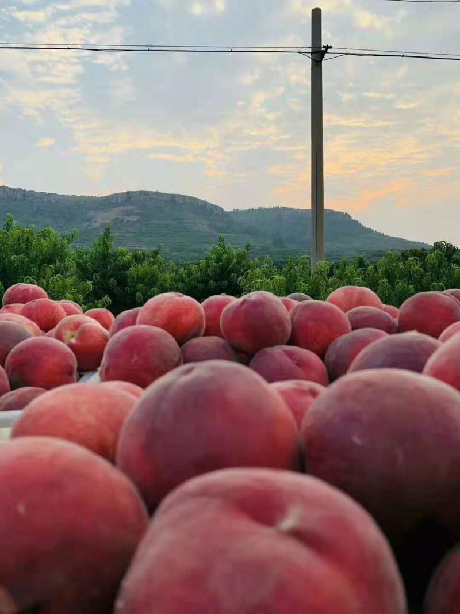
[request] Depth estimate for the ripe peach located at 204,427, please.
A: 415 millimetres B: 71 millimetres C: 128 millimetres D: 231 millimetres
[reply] A
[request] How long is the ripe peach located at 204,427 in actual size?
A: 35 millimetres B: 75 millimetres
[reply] B
